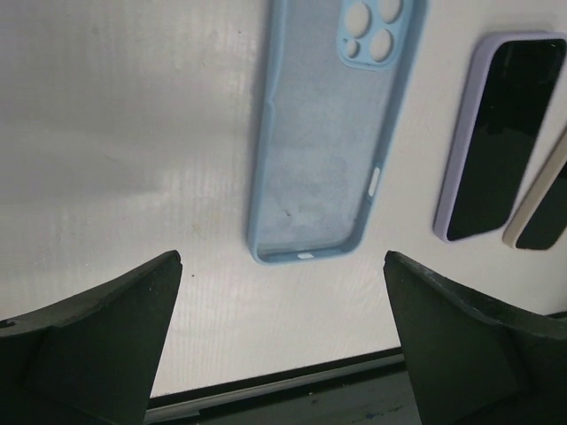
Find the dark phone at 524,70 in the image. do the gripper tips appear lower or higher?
Lower
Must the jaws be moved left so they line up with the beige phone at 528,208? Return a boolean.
False
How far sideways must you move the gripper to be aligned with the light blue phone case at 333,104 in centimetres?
right: 2.8
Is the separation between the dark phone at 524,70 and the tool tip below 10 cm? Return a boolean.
False
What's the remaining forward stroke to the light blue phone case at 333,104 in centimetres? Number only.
8.8
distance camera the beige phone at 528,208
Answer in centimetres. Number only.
30.5
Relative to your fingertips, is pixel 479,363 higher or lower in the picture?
Lower
